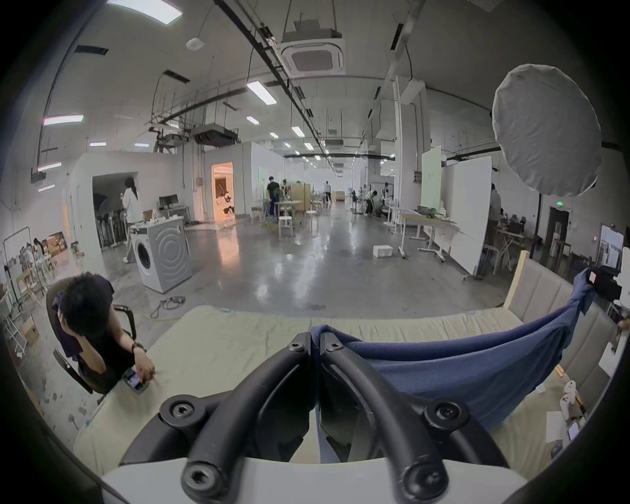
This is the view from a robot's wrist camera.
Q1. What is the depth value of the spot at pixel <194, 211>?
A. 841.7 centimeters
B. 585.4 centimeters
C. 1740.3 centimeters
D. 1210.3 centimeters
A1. B.

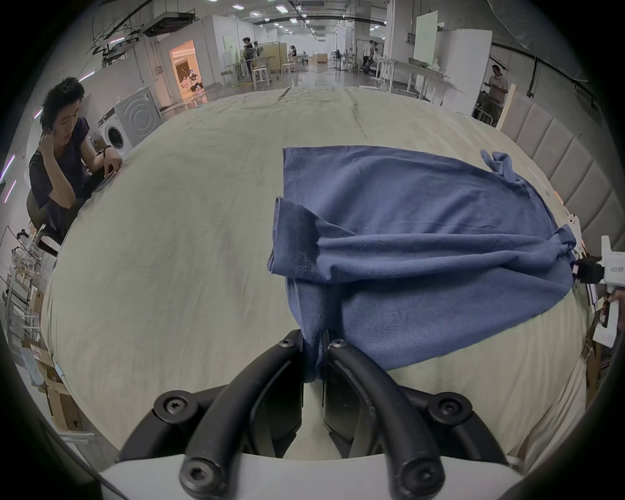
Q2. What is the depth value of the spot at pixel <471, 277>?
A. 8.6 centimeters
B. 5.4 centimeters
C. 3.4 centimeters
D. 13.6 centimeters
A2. D.

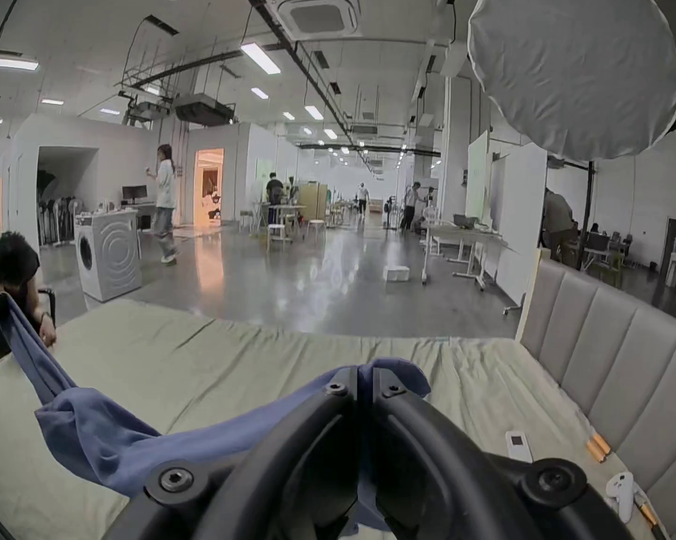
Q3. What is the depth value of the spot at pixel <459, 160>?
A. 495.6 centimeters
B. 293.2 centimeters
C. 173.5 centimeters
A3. A.

